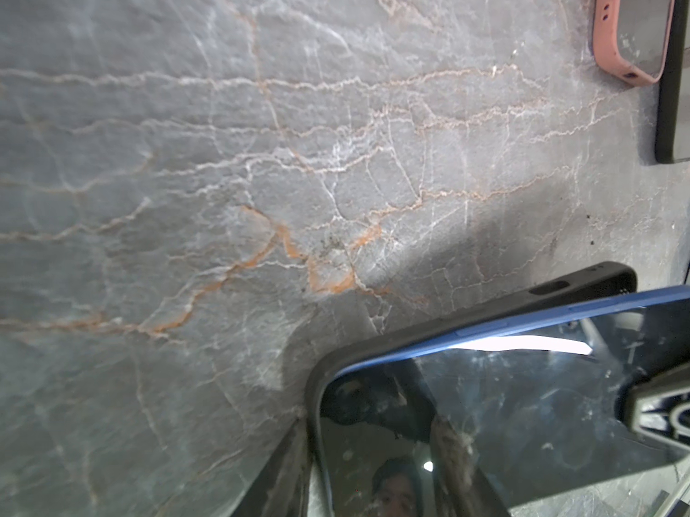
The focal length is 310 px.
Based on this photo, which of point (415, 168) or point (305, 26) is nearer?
point (305, 26)

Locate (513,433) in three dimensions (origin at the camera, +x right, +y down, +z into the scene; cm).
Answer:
(5.9, 5.7, 10.3)

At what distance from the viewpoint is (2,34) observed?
61 mm

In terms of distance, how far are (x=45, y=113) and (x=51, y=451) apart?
6.6cm

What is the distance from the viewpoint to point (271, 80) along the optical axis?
83 millimetres

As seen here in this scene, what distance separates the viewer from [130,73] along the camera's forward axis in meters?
0.070

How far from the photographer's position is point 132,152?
0.235ft

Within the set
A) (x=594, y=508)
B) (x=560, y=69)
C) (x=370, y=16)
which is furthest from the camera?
(x=594, y=508)

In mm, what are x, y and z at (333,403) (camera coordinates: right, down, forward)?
(-3, 38, 88)

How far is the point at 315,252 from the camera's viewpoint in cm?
9.5

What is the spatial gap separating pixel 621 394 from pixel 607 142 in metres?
0.144

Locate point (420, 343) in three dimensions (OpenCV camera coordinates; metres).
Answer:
(0.023, 0.024, 0.092)

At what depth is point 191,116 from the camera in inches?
2.98

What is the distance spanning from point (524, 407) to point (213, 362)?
3.92 inches

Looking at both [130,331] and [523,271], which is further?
[523,271]

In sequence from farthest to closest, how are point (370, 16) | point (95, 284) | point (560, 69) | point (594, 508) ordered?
1. point (594, 508)
2. point (560, 69)
3. point (370, 16)
4. point (95, 284)

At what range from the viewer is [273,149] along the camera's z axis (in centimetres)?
8.5

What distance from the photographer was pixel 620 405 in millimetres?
107

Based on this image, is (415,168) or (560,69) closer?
(415,168)

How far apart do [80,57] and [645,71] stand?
261 millimetres

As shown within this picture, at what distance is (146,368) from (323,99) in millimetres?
81

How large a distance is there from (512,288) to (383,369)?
0.300 feet

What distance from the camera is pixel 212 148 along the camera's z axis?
3.09 inches
